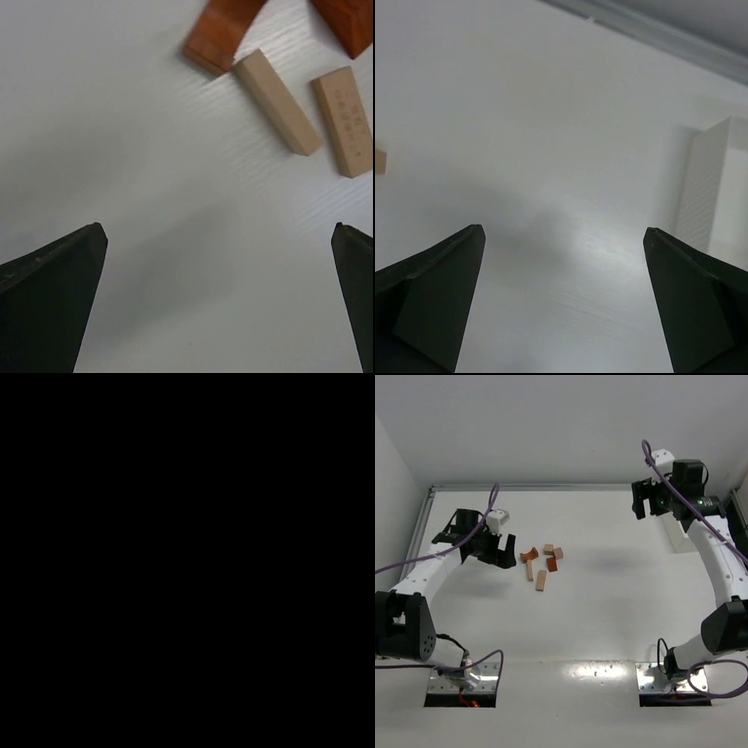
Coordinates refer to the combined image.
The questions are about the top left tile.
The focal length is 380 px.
camera depth of the reddish-brown notched block near [228, 14] - 237 mm
fingertips to the reddish-brown cube near [348, 8] - 175 mm
the reddish-brown notched block near [228, 14] offset from gripper (L/R) - right 5 mm
